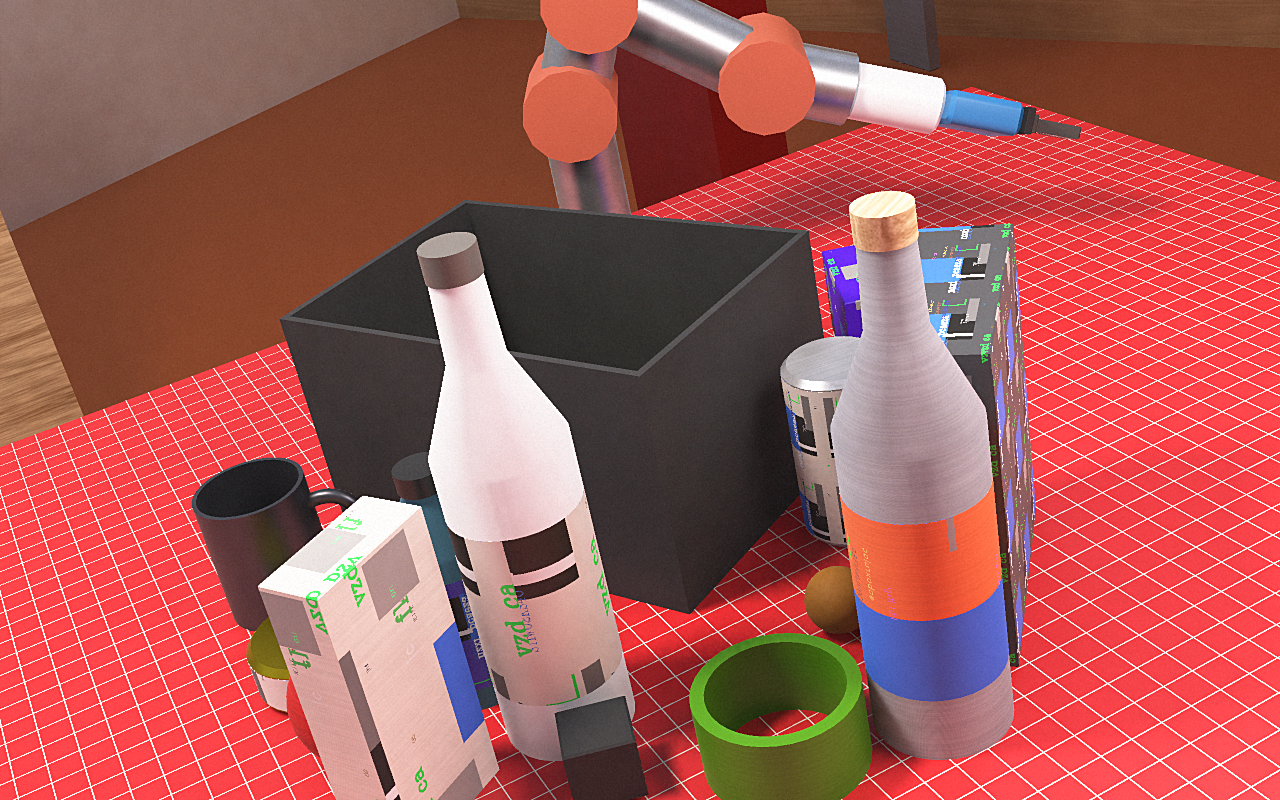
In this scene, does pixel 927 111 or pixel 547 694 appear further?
pixel 927 111

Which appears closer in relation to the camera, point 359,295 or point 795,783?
point 795,783

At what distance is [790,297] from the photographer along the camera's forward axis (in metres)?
1.037

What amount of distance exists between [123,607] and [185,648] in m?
0.087

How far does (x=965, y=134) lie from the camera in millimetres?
1605

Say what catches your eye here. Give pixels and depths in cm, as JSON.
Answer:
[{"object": "box", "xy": [380, 659], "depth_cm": 79.7}, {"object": "bottle", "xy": [919, 509], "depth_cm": 76.2}]

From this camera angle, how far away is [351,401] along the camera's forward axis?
3.541 feet

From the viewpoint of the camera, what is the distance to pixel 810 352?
0.999 metres

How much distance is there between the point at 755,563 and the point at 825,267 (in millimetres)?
262

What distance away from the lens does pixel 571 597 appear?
2.783 feet

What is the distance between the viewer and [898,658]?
814 mm

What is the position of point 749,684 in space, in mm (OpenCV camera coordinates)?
(61, 157, 882)

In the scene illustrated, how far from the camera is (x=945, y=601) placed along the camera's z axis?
78.8 cm

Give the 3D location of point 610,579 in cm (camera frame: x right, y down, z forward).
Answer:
(-1.9, 11.4, 101.7)

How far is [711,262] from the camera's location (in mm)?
1099

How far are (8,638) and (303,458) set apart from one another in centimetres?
26.0

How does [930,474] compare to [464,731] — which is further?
[464,731]

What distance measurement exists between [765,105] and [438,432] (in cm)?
52.9
